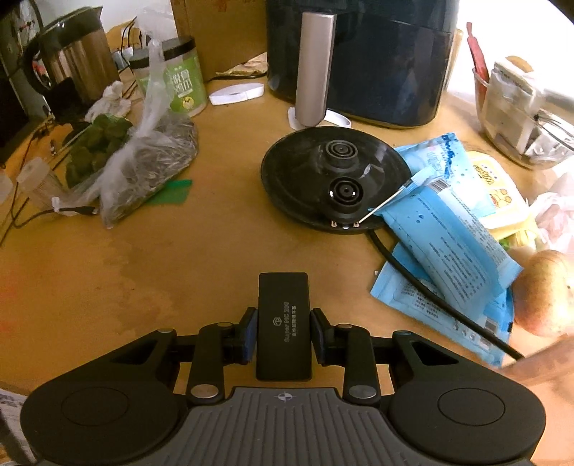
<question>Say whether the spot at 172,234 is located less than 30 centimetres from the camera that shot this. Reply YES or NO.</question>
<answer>YES</answer>
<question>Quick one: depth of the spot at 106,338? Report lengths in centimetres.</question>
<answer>16.0 centimetres</answer>
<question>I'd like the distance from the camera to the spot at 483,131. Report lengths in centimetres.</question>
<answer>31.1 centimetres</answer>
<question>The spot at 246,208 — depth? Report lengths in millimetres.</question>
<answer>221 millimetres</answer>
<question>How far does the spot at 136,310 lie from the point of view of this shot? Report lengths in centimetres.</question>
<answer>17.3 centimetres</answer>
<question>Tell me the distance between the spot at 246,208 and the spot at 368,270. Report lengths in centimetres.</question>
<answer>10.9 centimetres</answer>
